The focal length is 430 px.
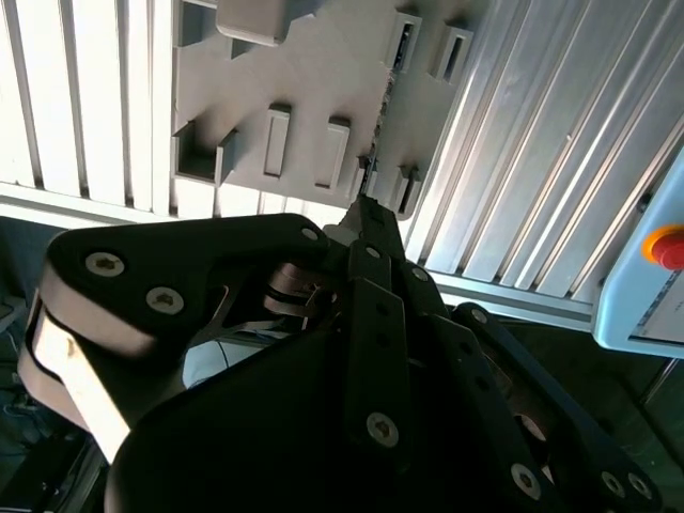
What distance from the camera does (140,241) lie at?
86 millimetres

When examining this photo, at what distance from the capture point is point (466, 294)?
432mm

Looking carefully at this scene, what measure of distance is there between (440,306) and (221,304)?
0.194 feet

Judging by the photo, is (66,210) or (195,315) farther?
(66,210)

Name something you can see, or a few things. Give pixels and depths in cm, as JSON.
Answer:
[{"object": "fixture plate", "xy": [309, 63], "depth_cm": 31.1}]

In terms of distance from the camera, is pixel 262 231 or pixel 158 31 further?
pixel 158 31

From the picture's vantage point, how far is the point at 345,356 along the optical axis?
81 millimetres

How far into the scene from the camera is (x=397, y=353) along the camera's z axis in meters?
0.085

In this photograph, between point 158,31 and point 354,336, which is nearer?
point 354,336

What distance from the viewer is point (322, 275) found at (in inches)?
4.50

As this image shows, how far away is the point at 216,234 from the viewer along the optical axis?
0.323ft

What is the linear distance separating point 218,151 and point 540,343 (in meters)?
1.449

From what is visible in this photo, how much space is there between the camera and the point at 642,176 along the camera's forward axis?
0.358 meters

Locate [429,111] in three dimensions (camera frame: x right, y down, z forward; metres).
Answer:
(0.069, -0.110, 0.329)

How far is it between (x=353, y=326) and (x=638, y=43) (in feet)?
1.146

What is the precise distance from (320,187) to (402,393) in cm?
29.0

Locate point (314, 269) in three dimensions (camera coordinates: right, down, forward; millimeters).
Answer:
(-7, 4, 114)

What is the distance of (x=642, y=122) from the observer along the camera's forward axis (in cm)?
33.5
